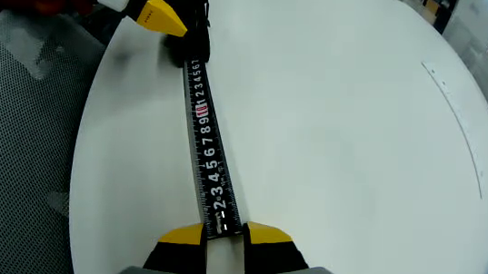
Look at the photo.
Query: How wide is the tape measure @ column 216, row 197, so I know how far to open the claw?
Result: Roughly 0.024 m.
